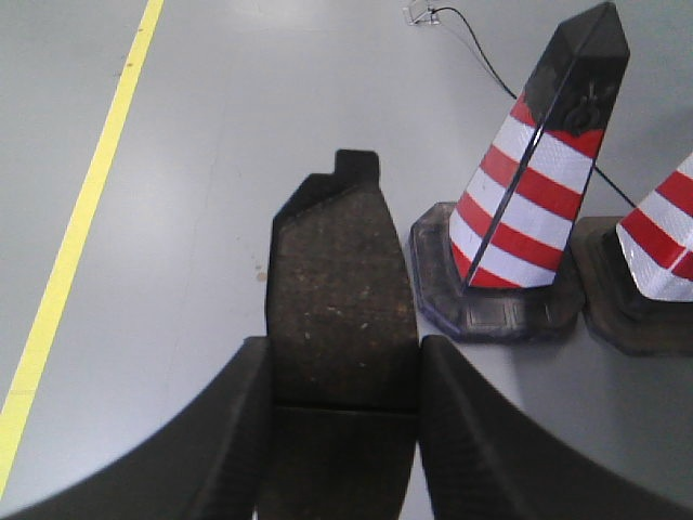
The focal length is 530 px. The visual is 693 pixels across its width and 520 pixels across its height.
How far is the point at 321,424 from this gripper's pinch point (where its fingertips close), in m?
0.015

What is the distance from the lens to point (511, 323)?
115.9 cm

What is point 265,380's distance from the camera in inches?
4.20

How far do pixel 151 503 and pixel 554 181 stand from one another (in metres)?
0.985

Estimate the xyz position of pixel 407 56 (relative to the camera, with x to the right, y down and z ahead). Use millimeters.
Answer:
(202, -623, 1847)

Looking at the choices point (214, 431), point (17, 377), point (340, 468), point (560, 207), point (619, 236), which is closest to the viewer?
point (214, 431)

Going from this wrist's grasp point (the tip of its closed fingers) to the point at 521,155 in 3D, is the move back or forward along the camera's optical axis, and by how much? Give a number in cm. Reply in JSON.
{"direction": "forward", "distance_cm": 81.5}

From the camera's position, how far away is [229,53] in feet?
5.984

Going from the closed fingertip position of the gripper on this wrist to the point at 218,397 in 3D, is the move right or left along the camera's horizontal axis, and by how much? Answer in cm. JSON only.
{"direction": "left", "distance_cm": 2.2}

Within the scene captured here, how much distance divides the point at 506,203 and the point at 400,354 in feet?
3.051

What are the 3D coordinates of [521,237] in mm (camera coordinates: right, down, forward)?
(338, -4, 1060)

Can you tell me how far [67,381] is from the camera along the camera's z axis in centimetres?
110.8

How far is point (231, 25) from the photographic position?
1.930 metres

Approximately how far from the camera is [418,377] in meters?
0.117

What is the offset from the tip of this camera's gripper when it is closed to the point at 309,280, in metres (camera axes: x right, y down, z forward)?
(-0.009, -0.021, 0.004)

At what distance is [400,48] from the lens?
6.160 feet

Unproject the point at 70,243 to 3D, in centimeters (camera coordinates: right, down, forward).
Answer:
(-67.8, 0.9, 132.9)

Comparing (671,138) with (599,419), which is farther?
(671,138)

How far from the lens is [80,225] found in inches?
53.61

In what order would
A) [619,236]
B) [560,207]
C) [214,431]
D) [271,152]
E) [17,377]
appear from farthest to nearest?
1. [271,152]
2. [619,236]
3. [17,377]
4. [560,207]
5. [214,431]

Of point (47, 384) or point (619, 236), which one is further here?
point (619, 236)

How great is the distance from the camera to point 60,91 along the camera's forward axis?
5.490 ft

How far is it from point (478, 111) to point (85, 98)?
1.203m

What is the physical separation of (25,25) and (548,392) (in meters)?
2.013

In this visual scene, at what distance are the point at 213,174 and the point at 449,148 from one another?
2.212 feet

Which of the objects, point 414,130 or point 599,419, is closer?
point 599,419

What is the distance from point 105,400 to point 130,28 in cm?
135.6
